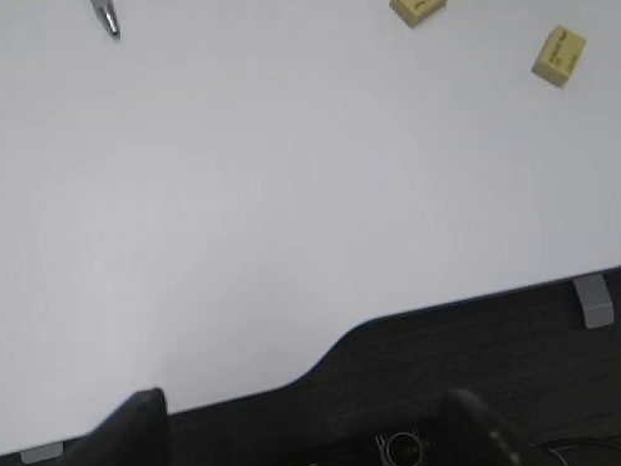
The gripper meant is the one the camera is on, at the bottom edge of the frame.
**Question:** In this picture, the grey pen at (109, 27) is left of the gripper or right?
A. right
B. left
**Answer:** B. left

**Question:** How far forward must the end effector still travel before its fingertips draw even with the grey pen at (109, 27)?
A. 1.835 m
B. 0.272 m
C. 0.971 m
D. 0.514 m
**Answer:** B. 0.272 m

